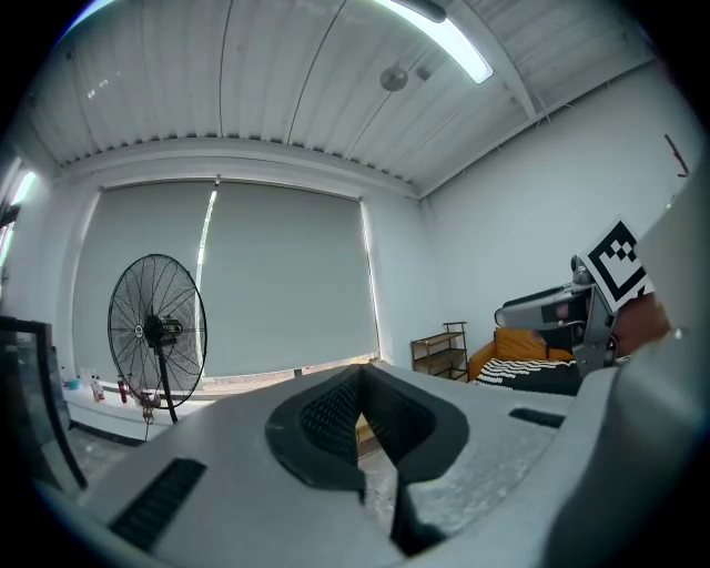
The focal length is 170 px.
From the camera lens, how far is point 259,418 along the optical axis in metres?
0.053

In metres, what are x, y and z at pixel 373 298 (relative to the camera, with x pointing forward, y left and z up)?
(1.957, -0.203, -0.198)

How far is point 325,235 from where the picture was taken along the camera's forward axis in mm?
1837

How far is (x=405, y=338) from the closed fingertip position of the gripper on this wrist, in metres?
1.870

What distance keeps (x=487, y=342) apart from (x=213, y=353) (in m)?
2.885

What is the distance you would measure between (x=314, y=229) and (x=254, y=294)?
0.932 m

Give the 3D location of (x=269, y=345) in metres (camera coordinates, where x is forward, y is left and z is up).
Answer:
(1.337, 0.771, -0.563)

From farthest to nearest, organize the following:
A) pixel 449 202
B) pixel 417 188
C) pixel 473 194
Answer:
pixel 417 188 → pixel 449 202 → pixel 473 194

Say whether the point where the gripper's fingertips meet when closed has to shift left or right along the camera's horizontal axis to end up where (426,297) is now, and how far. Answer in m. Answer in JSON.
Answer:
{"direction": "right", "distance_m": 0.919}

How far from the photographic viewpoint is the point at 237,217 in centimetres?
140.9

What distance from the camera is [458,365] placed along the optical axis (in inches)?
75.17

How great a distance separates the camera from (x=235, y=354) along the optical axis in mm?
1184

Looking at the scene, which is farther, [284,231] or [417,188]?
[417,188]

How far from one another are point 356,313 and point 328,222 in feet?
3.607

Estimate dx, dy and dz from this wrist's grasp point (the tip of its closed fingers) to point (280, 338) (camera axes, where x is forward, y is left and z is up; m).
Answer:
(1.285, 0.693, -0.459)

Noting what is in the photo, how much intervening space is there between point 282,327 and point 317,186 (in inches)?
65.18

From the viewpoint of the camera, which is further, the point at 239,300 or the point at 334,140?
the point at 334,140

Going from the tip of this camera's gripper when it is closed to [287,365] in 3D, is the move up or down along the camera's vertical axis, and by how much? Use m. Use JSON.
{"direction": "down", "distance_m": 0.706}

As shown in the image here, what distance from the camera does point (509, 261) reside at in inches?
59.49

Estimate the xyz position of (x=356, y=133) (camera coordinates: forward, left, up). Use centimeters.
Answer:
(149.8, -0.7, 164.9)

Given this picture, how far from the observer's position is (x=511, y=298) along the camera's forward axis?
148.9 centimetres

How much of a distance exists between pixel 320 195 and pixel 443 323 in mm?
2365

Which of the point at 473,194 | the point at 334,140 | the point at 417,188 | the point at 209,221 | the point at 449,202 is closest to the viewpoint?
the point at 209,221

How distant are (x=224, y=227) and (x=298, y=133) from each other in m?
1.260

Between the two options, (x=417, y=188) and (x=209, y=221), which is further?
(x=417, y=188)

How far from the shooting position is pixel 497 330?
152.2 cm

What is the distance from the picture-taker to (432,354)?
75.37 inches
